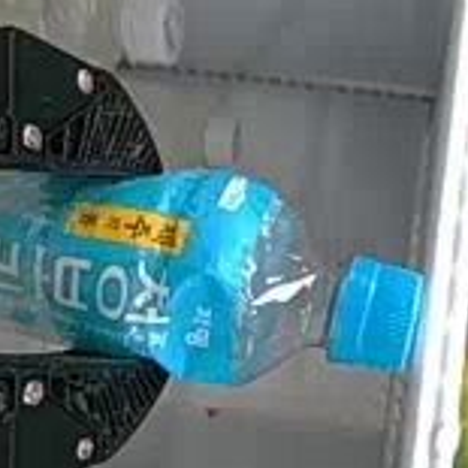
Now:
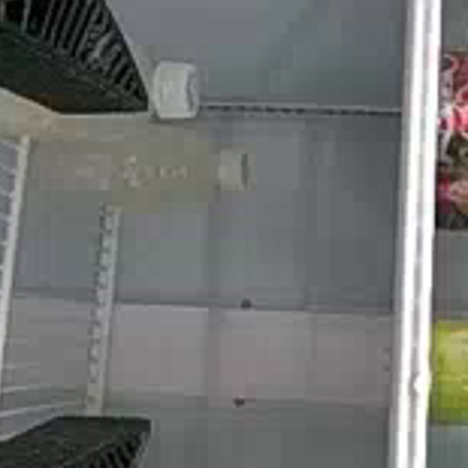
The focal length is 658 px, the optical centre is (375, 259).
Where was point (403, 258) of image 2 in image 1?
[433, 262]
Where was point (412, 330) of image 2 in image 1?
[438, 362]
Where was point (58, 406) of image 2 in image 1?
out of view
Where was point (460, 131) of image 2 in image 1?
out of view
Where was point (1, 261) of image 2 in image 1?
out of view
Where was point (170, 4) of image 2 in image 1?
out of view
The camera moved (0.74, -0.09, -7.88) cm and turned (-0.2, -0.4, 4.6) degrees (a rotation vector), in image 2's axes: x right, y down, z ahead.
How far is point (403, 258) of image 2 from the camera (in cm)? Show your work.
In image 1: (433, 262)
Lens distortion: small
With the camera's turn undone = (433, 262) rotated by (0.2, 0.4, -4.6) degrees = (438, 255)
Parallax in x = 438 - 403 = 35 px
Pixels from centre = 438 - 375 = 63 px
Depth = (focal length * move right - pixels from centre * move ahead) / parallax = (658 * 0.74 - 63 * (-7.88)) / 35 = (486.92 - (-496.44)) / 35 = 983.36 / 35 = 28.1 cm
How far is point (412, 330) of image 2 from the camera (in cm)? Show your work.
In image 1: (438, 362)
Lens distortion: small
With the camera's turn undone = (438, 362) rotated by (0.2, 0.4, -4.6) degrees = (451, 354)
Parallax in x = 451 - 412 = 39 px
Pixels from centre = 451 - 375 = 76 px
Depth = (focal length * move right - pixels from centre * move ahead) / parallax = (658 * 0.74 - 76 * (-7.88)) / 39 = (486.92 - (-598.88)) / 39 = 1085.8 / 39 = 27.8 cm
